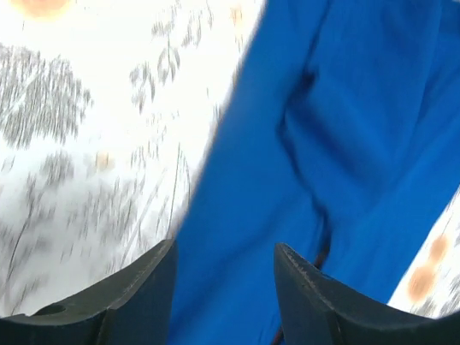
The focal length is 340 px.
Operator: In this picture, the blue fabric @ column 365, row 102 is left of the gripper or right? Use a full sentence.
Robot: In this image, the blue fabric @ column 365, row 102 sits on the gripper's right.
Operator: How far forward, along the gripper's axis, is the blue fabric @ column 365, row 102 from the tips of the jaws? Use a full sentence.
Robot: Looking down the gripper's axis, the fingertips are behind the blue fabric @ column 365, row 102 by 14.3 centimeters.
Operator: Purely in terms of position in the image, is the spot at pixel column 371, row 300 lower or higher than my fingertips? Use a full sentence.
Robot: In the image, the spot at pixel column 371, row 300 appears lower than the fingertips.
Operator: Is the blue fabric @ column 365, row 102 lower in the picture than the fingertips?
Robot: No.
